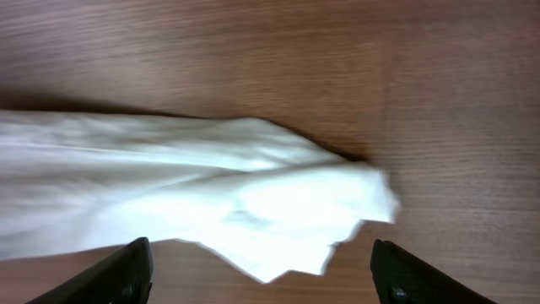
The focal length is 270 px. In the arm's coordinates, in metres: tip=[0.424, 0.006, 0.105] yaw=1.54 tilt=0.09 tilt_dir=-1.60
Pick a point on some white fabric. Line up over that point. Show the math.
White fabric: pixel (228, 185)
Where the gripper would land: (283, 134)
Gap right in the image ~ -0.040 m
Gap up in the image ~ -0.039 m
Image right, in the arm's axes = (cos(yaw), sin(yaw)) = (cos(1.54), sin(1.54)) = (0.031, 1.000)
Image up, in the arm's axes = (-sin(yaw), cos(yaw)) = (-1.000, 0.031)
Move = gap right * image right + gap up * image up = -0.040 * (0.031, 1.000) + (-0.039) * (-1.000, 0.031) = (0.038, -0.041) m
Goal = tip + move = (0.424, 0.006) + (0.038, -0.041) = (0.462, -0.035) m
Distance to move = sqrt(0.038**2 + (-0.041)**2) = 0.056 m
Lined up before moving (within 0.02 m)? 0.056 >= 0.02, so no
